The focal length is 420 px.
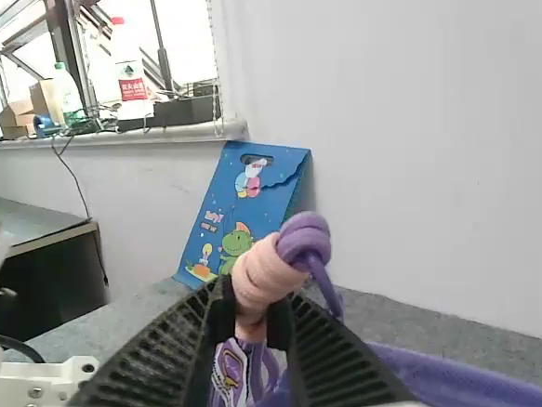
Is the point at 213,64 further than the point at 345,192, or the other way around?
the point at 213,64

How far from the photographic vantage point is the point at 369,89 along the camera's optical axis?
1.816ft

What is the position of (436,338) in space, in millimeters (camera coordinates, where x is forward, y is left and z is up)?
(499, -199, -162)

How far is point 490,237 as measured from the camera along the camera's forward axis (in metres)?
0.485

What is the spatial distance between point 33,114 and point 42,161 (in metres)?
0.195

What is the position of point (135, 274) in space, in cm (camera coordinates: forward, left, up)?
(122.5, 39.3, -20.6)

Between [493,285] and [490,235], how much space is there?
0.062 meters

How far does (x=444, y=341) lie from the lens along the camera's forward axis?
1.615 ft

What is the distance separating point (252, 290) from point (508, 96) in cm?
43.8

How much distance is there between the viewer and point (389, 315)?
0.563 metres

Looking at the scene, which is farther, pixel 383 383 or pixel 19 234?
pixel 19 234

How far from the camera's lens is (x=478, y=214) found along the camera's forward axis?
489 millimetres

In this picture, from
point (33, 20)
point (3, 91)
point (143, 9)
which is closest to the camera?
point (143, 9)

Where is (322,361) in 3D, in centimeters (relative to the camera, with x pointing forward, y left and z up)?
(9.3, -1.1, -3.5)

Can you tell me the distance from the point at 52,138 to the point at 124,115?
480mm

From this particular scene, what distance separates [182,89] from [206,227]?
48.8 centimetres

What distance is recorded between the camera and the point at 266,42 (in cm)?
66.2

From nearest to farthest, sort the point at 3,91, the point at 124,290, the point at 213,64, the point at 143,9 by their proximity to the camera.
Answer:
the point at 213,64
the point at 143,9
the point at 124,290
the point at 3,91

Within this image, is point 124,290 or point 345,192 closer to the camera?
point 345,192

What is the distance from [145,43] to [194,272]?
0.679 m

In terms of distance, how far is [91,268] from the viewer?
1.452 metres

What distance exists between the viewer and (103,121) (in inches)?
48.52

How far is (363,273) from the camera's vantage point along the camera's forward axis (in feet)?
2.062
